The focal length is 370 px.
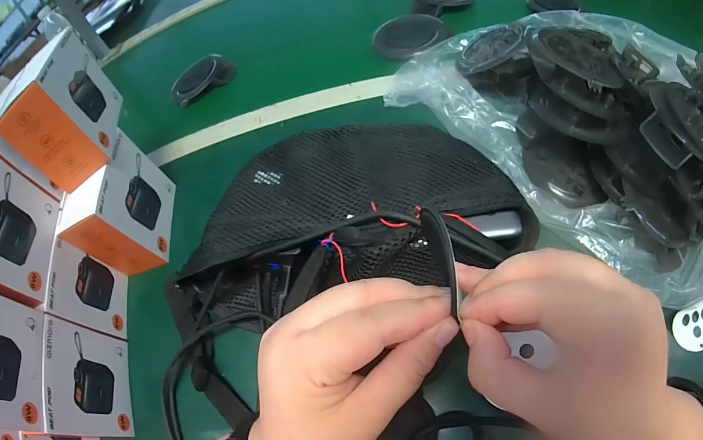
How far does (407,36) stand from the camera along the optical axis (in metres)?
0.42

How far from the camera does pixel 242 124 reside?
40.6cm

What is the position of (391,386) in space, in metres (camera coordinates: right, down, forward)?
(0.015, 0.066, 0.136)

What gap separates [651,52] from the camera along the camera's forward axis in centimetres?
27.2

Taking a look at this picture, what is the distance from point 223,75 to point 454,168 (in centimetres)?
37.0

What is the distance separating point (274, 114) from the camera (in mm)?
401

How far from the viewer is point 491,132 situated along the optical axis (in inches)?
12.57

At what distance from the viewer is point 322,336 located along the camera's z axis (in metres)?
0.13

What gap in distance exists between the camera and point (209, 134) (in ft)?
1.35

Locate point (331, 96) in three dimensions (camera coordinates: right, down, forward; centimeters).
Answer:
(-2.6, -13.7, 39.5)

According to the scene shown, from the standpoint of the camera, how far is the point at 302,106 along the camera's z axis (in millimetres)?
398

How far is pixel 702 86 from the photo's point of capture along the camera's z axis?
0.683 ft

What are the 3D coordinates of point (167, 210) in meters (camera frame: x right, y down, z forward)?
(-0.199, -0.016, 0.363)
